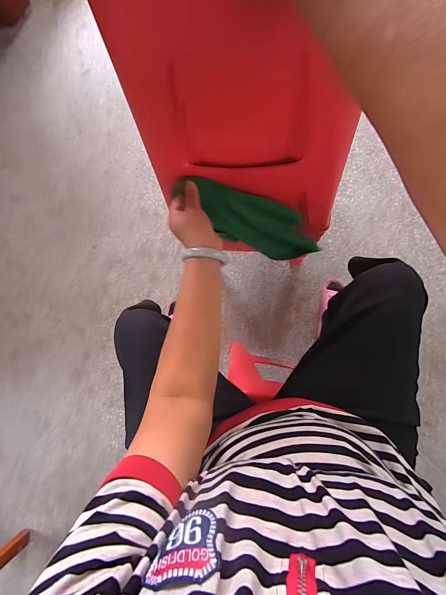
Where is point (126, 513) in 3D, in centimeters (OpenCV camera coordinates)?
(-7.6, 17.0, 21.3)

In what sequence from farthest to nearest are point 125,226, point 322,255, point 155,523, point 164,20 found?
point 125,226 > point 322,255 > point 164,20 > point 155,523

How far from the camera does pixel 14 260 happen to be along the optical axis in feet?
3.67

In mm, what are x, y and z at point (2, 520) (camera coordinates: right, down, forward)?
(-880, 888, 1081)

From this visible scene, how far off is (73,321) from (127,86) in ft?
3.28

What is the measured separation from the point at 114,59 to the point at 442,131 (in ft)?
1.06

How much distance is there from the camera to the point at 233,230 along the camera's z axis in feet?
1.70

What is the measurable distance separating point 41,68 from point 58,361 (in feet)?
4.14

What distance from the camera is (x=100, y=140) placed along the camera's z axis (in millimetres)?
1143

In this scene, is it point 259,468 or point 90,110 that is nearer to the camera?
point 259,468

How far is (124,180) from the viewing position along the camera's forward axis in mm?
1132

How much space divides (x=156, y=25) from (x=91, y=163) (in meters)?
1.07

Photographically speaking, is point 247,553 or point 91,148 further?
point 91,148

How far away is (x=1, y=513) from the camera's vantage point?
3.561 feet

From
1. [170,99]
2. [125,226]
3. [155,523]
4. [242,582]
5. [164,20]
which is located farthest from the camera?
[125,226]

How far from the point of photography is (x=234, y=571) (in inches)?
6.95

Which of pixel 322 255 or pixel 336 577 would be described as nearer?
pixel 336 577

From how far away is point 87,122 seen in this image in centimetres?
116.0

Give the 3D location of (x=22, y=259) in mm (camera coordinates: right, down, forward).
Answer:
(-825, -155, 1117)

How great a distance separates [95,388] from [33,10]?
1.63 meters

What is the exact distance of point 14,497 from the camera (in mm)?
1090

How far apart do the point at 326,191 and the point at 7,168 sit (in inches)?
52.01

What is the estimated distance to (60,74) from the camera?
1172 mm
